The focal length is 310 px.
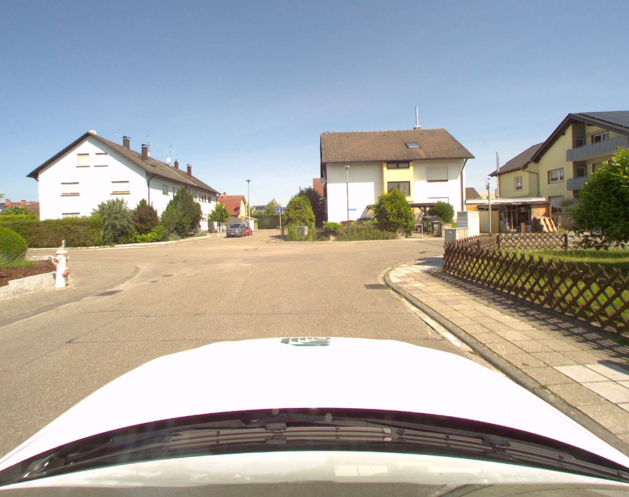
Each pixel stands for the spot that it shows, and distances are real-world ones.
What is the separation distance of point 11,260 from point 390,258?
12863mm

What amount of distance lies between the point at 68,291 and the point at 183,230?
24012mm

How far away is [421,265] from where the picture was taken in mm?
9517

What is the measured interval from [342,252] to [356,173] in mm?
16533

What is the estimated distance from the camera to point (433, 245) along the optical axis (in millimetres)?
16122

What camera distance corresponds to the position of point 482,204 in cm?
2815

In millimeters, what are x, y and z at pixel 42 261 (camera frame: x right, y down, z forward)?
(-10675, 510, 11735)

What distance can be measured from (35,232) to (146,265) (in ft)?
55.2

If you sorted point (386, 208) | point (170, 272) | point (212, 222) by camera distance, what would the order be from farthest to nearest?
1. point (212, 222)
2. point (386, 208)
3. point (170, 272)

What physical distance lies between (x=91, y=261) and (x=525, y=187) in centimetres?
4165

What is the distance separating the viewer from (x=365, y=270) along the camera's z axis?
368 inches

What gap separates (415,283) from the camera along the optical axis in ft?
23.7

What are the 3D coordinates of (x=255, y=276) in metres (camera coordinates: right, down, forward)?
(-1.67, 0.75, 8.67)

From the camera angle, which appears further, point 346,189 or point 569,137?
point 569,137

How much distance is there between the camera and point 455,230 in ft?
29.2

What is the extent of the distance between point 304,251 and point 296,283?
7.65 metres

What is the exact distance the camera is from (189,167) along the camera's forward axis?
1788 inches

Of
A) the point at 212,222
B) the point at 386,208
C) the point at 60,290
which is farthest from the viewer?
the point at 212,222

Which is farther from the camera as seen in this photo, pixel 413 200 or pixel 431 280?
pixel 413 200

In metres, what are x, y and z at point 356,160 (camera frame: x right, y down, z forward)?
(3.75, -7.91, 27.53)

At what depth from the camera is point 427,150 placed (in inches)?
1128

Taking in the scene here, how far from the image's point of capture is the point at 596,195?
6.28m

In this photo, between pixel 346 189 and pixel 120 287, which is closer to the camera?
pixel 120 287
